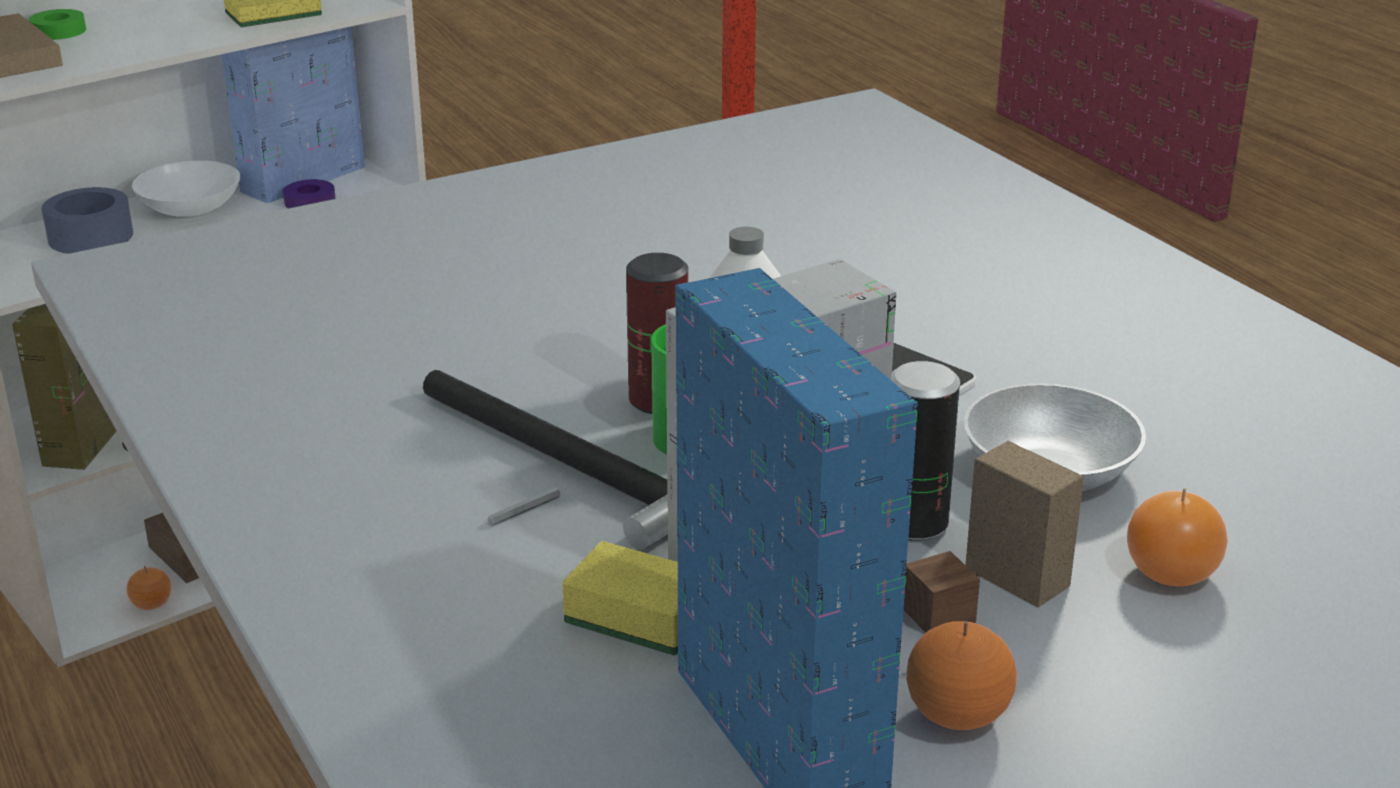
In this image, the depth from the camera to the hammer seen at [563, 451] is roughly one hundred forty-nine centimetres.
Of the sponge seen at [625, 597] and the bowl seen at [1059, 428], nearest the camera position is the sponge.
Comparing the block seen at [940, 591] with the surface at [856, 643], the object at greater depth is the block seen at [940, 591].
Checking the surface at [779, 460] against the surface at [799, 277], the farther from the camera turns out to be the surface at [799, 277].
